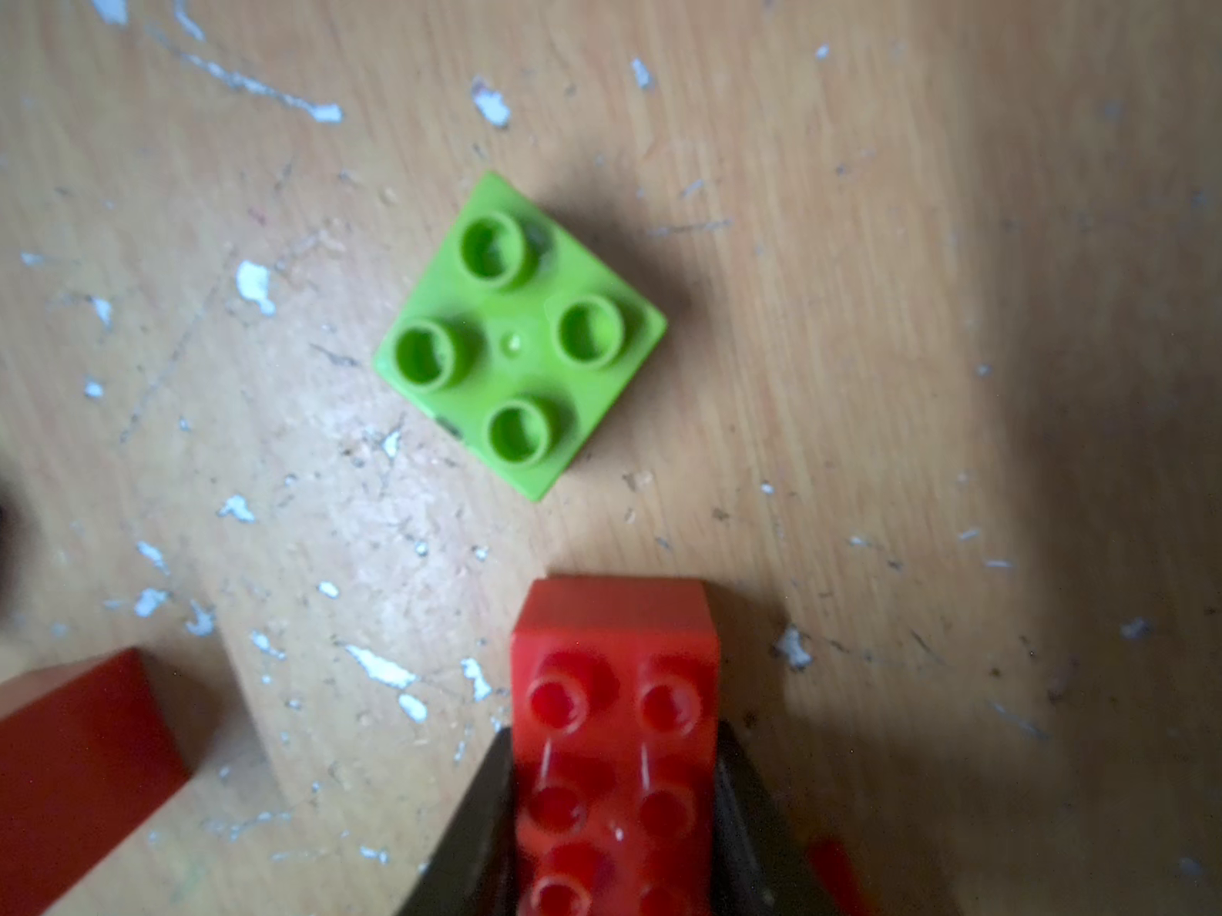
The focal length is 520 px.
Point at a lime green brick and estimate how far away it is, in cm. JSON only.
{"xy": [522, 335], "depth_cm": 7.1}
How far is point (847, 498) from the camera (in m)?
0.09
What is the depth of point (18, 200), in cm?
9.4
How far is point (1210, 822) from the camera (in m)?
0.09
